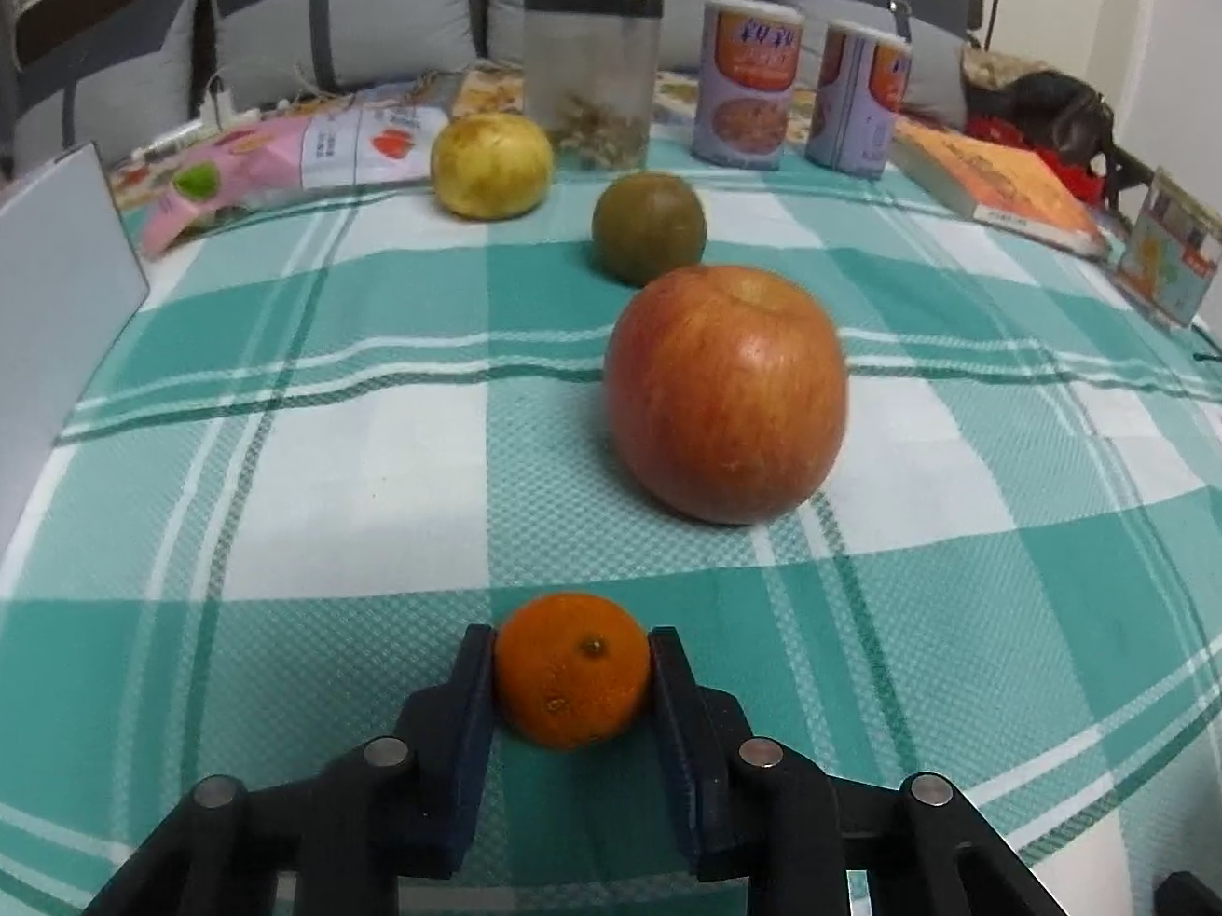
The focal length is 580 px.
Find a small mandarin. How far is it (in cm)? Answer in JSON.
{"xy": [571, 672], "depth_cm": 10.6}
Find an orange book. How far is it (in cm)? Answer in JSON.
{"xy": [995, 178], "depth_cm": 33.5}
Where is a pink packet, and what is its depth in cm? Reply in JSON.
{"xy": [250, 169], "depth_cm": 27.1}
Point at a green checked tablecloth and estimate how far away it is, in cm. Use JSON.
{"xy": [296, 672], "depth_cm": 12.7}
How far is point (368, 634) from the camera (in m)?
0.14
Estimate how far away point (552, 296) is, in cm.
22.3
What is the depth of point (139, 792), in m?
0.10
